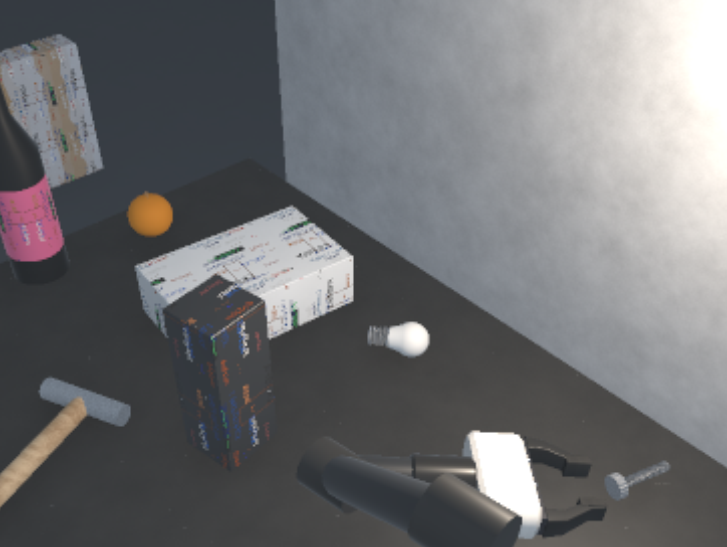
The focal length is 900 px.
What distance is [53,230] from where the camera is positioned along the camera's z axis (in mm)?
1238

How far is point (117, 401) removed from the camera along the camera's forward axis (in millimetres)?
1059

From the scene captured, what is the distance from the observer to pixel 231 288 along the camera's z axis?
93.7 cm

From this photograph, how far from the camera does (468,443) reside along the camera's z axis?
0.898m

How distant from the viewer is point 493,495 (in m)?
0.825

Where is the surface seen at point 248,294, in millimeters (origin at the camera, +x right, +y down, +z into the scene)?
(-118, 22, 929)

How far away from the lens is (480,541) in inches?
22.20

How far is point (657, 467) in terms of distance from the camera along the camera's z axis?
980mm

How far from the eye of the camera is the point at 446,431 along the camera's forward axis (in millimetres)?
1048

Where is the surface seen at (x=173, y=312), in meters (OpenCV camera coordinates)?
(-0.189, 0.040, 0.906)

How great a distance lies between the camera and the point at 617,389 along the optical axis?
1206 mm
